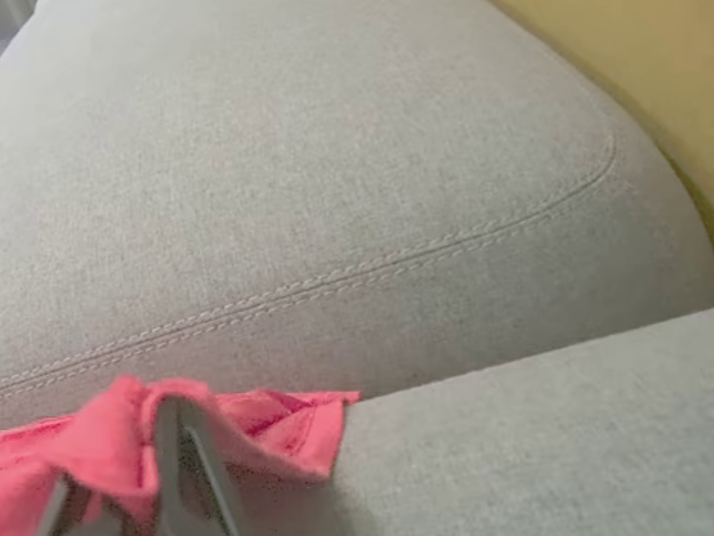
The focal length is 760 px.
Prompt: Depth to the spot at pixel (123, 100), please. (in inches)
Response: About 22.9 inches

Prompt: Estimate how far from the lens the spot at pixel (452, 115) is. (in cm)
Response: About 44.7 centimeters

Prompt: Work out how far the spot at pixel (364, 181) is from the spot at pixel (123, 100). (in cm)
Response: About 26.2 centimeters

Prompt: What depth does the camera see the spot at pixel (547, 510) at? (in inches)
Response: About 7.6 inches

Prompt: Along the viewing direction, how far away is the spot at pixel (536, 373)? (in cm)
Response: About 25.0 centimeters

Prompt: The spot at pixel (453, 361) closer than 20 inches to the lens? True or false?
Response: True

